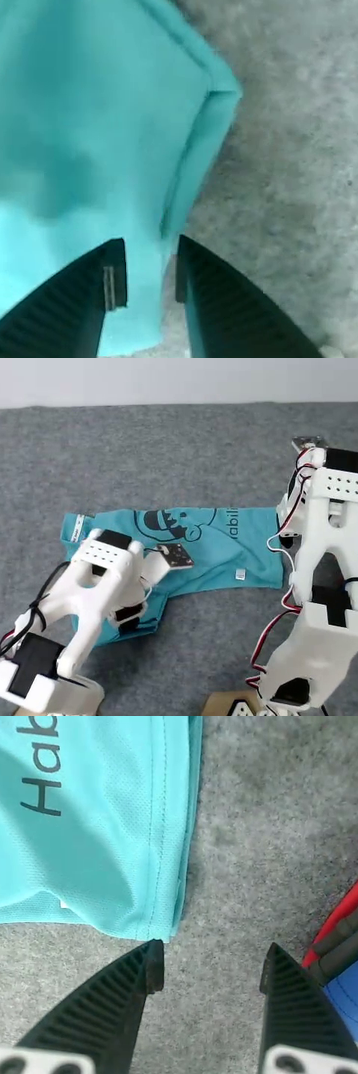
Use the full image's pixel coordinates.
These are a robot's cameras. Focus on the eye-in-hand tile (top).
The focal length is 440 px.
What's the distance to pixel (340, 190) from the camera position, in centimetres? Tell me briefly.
The z-distance from the camera to pixel (340, 190) is 15.3 centimetres.

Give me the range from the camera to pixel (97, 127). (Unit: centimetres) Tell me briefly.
Looking through the camera, pixel (97, 127) is about 12.0 centimetres away.

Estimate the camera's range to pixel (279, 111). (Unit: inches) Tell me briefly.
The distance from the camera to pixel (279, 111) is 5.3 inches.

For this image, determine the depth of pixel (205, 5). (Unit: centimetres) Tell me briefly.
Along the camera's viewing axis, pixel (205, 5) is 11.2 centimetres out.

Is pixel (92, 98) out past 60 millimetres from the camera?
yes

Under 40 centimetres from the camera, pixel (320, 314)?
yes

